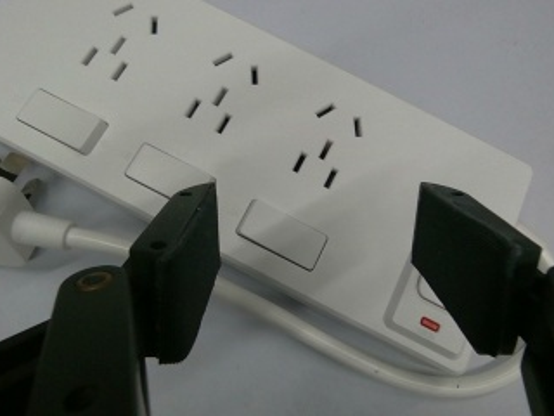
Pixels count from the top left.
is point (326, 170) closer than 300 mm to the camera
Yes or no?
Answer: yes
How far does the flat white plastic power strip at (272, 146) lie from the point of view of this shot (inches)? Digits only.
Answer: 5.4
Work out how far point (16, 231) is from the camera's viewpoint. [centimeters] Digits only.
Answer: 12.9
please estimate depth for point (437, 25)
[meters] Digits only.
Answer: 0.182
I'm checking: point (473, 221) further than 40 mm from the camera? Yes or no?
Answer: yes
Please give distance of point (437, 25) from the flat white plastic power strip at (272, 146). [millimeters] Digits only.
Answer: 114
